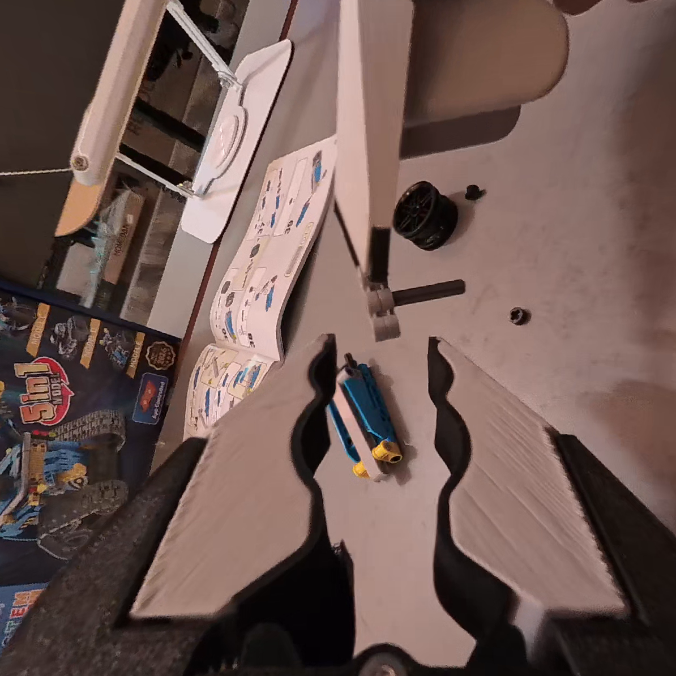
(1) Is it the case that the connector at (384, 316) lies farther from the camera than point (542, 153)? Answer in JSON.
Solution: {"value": false}
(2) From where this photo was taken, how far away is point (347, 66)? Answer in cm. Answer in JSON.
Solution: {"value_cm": 11.7}
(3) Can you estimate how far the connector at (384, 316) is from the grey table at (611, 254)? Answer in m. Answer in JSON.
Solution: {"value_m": 0.105}
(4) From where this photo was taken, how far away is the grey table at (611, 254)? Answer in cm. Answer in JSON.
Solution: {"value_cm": 17.4}
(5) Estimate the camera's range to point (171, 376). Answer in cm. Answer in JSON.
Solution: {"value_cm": 52.6}
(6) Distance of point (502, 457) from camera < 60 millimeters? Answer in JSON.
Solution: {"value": false}
